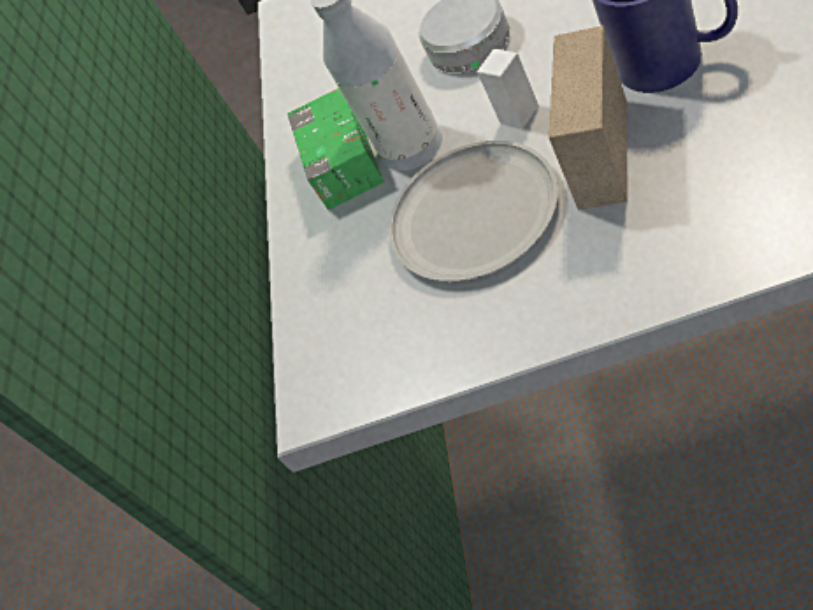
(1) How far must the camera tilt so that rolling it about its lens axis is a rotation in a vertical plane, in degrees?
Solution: 47
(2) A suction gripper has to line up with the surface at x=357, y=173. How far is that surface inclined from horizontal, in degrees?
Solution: 90
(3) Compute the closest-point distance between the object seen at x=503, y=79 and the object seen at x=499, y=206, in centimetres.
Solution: 2.5
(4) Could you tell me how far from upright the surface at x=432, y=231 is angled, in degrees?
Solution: 90
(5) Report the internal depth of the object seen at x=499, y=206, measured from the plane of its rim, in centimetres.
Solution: 0.9
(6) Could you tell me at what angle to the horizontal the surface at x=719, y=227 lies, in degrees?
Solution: 0
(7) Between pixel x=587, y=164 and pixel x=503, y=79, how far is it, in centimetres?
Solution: 13.0
